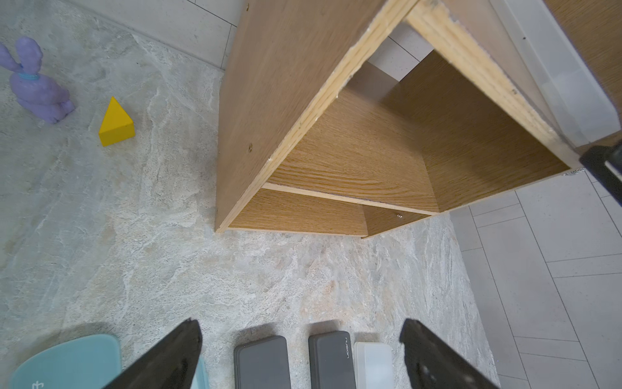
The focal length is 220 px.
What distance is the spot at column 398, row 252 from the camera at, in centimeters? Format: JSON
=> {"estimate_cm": 52.6}
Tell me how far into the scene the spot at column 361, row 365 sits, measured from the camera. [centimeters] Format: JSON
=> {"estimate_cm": 37.6}
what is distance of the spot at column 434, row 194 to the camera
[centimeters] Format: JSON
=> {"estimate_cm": 34.5}
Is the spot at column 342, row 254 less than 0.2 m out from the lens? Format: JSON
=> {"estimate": false}
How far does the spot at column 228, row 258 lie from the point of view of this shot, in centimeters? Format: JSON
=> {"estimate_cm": 31.9}
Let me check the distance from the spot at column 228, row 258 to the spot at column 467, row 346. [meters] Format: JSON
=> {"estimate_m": 0.642}
